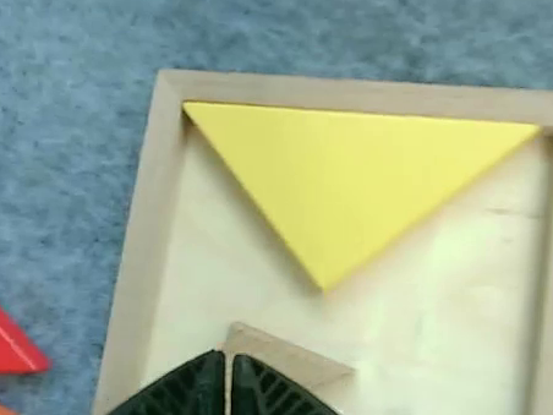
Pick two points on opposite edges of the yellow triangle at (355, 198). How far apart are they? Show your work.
Real span ≈ 4.3 cm
Edge pixels: (351, 270), (361, 112)
Span in pixels = sqrt((361 - 351)^2 + (270 - 112)^2) = 158 px
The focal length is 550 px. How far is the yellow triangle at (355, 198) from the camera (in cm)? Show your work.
Depth = focal length * real span / span in pixels = 550 * 4.3 / 158 = 15.0 cm
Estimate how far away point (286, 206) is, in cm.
14.8
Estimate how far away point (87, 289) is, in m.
0.169
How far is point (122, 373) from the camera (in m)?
0.154
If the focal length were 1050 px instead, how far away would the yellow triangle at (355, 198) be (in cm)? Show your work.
Depth = focal length * real span / span in pixels = 1050 * 4.3 / 158 = 28.6 cm
